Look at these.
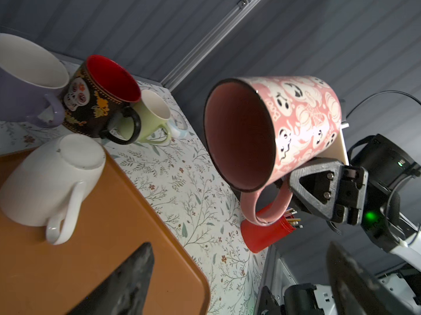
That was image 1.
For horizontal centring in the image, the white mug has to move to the right.
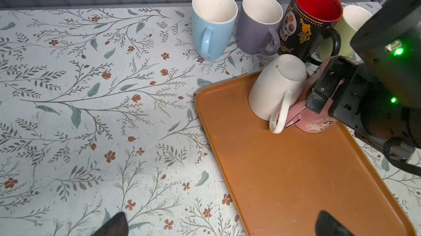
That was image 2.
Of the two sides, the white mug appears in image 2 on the right.
